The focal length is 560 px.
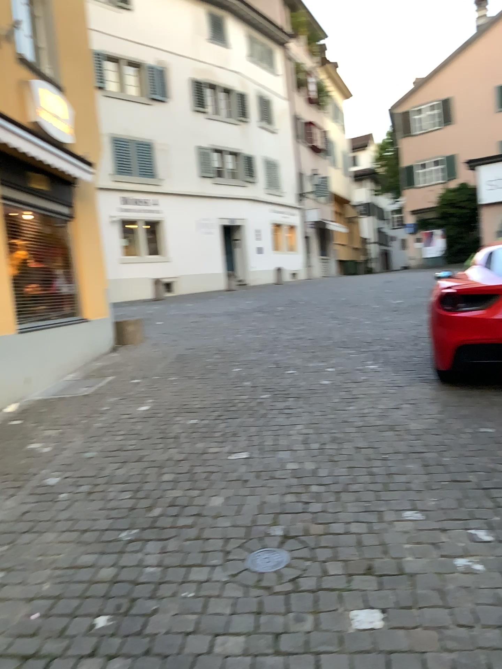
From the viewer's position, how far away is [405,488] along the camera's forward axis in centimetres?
300

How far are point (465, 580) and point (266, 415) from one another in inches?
97.7

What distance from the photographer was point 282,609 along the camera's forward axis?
209 cm

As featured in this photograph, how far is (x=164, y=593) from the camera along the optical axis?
227 cm

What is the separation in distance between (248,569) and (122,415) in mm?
2744

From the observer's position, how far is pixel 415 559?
2328 millimetres

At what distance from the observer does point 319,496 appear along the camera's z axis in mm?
3010

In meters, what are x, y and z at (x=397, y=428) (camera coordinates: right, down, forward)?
(1.04, 0.71, 3.94)

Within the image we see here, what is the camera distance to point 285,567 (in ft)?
7.76

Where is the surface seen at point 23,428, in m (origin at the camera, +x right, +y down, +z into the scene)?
(-1.92, 0.86, 4.74)

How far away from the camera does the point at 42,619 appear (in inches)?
85.0

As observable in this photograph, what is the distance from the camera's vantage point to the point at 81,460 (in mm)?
3898

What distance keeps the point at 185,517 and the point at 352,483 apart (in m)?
0.94

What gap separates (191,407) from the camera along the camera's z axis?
4.95 m

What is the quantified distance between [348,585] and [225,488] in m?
1.16

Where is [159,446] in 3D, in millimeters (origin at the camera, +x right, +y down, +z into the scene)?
(-650, 861, 4020)

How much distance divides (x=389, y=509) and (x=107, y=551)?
4.54 ft
